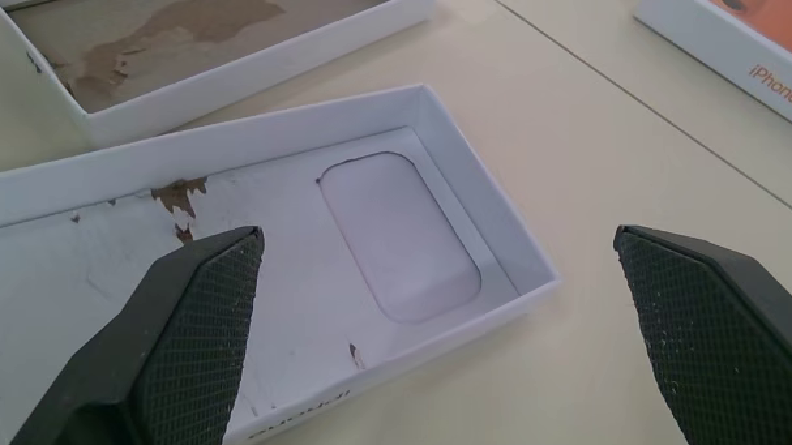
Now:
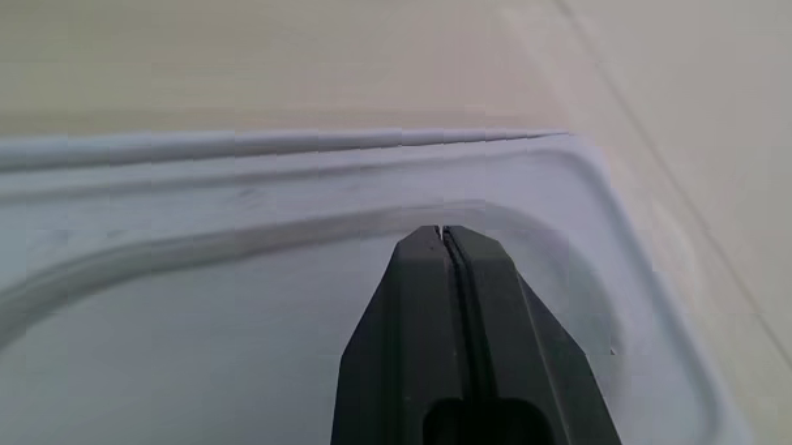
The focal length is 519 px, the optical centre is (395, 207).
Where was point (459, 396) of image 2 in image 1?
on the gripper
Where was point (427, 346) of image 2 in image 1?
on the gripper
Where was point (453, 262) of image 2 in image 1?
on the gripper
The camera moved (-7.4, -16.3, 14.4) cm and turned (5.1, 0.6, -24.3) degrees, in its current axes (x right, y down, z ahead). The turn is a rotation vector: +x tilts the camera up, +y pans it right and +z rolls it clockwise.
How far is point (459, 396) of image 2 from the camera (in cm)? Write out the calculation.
Same point in image 1: it moves with the camera, so can't triangulate
Depth by eye: about 5.7 cm
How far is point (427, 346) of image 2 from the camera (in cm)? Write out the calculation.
Same point in image 1: it moves with the camera, so can't triangulate
Depth by eye: about 6.2 cm
